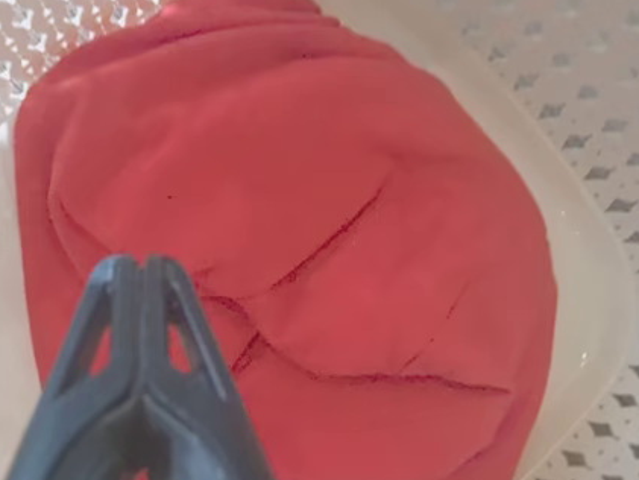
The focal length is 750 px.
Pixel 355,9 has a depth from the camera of 222 millimeters.
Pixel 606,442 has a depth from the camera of 239 millimeters.
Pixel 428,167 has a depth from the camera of 212 millimeters.
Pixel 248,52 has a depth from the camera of 199 millimeters.
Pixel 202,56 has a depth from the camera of 196 millimeters.
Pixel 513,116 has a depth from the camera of 231 millimeters.
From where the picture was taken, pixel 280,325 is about 210 millimeters away.
